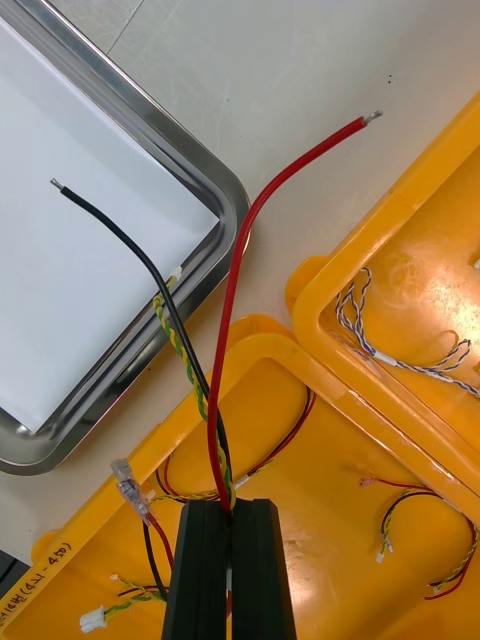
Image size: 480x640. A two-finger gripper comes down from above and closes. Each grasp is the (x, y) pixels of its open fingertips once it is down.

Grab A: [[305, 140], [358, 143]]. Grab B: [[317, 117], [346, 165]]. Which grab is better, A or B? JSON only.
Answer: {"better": "B", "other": "finger_hits_object"}

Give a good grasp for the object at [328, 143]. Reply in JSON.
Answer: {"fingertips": [[310, 119], [337, 174]]}

